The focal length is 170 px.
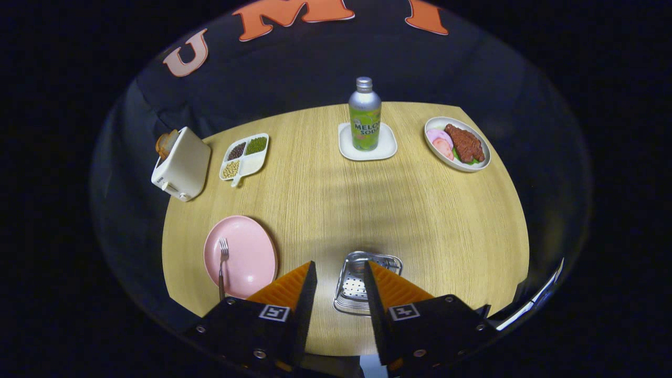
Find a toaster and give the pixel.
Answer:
(181, 165)

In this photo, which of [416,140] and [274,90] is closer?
[416,140]

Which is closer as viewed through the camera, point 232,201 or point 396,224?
point 396,224

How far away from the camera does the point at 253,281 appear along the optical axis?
10.62 inches

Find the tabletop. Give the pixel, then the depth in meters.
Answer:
[325,210], 0.331 meters

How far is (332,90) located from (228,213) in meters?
0.550

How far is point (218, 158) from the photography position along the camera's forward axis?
45.9 cm

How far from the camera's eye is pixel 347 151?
1.266 feet

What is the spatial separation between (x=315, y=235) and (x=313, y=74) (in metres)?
0.554

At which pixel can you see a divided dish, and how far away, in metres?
(245, 156), 0.414 metres

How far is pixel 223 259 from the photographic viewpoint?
29.1 cm

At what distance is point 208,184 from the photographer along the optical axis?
1.346ft

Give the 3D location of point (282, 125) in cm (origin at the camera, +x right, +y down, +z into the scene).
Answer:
(-18.8, -25.7, 48.4)

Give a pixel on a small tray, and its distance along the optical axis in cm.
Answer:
(386, 146), 38.0 cm

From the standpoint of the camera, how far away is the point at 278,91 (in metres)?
0.486

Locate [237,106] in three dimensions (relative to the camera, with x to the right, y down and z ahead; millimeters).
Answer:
(-439, -433, 529)

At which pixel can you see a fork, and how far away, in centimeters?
(222, 265), 28.7 centimeters

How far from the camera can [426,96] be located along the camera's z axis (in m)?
0.480

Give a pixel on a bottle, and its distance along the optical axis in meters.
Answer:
(364, 115), 0.273 meters

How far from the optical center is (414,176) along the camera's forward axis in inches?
13.32

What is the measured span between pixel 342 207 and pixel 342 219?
0.029 metres

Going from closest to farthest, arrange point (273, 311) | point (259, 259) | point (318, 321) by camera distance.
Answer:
point (273, 311), point (318, 321), point (259, 259)

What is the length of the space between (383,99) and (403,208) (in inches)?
19.03
